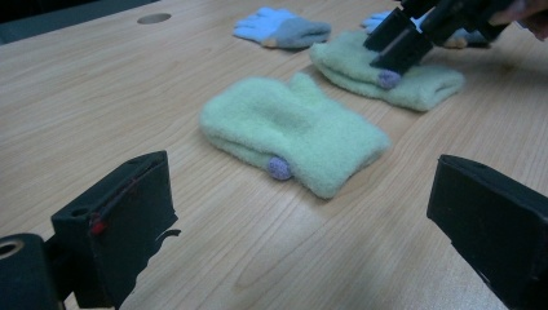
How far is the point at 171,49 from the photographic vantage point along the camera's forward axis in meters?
0.32

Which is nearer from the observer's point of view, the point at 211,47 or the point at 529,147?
the point at 529,147

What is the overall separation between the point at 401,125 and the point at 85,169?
8.52 inches

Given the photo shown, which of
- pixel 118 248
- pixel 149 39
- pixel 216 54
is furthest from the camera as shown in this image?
pixel 149 39

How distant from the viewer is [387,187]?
6.22 inches

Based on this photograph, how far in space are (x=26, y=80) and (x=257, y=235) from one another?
31.1 cm

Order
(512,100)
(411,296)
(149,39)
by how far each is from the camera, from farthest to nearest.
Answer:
1. (149,39)
2. (512,100)
3. (411,296)

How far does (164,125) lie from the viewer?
213 millimetres

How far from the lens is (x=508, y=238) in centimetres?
6.3

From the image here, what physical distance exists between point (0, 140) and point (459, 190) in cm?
29.3

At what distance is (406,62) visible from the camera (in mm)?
215

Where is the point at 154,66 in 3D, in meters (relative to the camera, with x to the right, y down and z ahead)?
(-0.126, -0.093, 0.293)

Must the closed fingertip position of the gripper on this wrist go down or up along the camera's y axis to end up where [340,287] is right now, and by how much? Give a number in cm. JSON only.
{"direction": "down", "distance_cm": 4.9}

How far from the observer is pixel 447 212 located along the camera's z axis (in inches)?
3.24

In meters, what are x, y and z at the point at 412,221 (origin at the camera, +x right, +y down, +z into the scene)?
(0.070, 0.034, 0.142)

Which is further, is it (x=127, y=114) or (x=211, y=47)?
(x=211, y=47)

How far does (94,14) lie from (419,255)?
159.9cm

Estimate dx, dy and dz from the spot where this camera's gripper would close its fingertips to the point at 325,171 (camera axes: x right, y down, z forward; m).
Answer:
(0.017, 0.001, 0.035)

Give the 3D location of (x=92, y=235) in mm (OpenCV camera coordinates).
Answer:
(-39, 17, 60)

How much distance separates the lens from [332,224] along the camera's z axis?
143mm

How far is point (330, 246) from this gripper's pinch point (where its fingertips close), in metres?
0.04

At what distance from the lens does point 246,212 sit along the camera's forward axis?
0.495 ft

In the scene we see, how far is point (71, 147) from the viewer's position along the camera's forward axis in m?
0.20

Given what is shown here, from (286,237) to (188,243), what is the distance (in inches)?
1.93

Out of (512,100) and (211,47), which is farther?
(211,47)

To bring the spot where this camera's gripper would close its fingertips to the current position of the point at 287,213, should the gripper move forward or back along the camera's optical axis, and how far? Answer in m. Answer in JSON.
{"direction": "forward", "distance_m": 0.036}

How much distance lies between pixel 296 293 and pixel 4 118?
28.0 centimetres
